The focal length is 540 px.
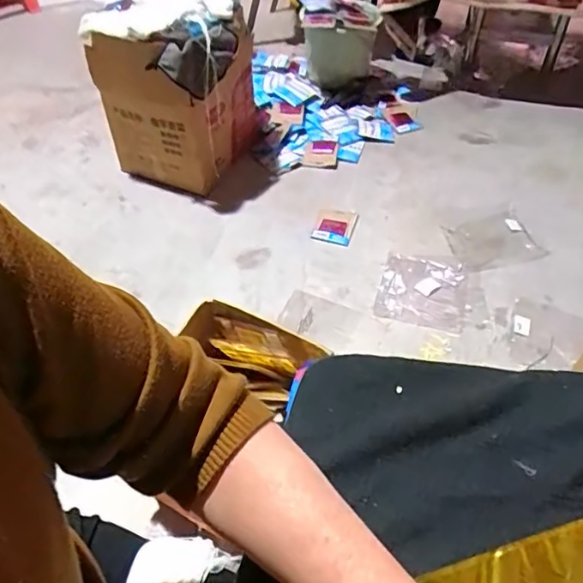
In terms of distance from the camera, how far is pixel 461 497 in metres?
0.395

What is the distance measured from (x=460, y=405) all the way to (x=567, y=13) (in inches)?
79.91

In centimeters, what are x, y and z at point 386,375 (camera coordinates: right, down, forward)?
(8.1, 7.2, 46.0)

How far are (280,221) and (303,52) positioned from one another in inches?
39.14

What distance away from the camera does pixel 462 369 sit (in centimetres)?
46.6

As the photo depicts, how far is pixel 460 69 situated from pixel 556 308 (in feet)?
3.842

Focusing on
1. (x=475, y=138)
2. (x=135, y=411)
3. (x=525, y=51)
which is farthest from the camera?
(x=525, y=51)

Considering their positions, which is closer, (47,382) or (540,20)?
(47,382)

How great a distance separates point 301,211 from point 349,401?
1304 millimetres

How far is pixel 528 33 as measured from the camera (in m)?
2.103

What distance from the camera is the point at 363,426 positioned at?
0.434 m

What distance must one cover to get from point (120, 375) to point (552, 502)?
315mm

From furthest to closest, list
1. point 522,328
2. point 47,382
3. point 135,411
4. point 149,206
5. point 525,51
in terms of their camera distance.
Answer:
point 525,51
point 149,206
point 522,328
point 135,411
point 47,382

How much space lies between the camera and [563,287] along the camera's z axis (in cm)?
150.7

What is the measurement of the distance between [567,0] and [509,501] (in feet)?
6.500

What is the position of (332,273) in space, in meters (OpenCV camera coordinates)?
(0.115, -0.049, 1.519)

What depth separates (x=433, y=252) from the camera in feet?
5.270

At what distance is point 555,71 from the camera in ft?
7.602

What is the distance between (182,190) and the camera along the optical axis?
5.784ft

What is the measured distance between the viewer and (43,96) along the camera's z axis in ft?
6.339

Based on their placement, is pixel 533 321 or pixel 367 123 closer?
pixel 533 321

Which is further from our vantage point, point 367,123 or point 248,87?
point 367,123

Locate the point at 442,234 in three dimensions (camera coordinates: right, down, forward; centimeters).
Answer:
(45.0, -17.0, 160.7)
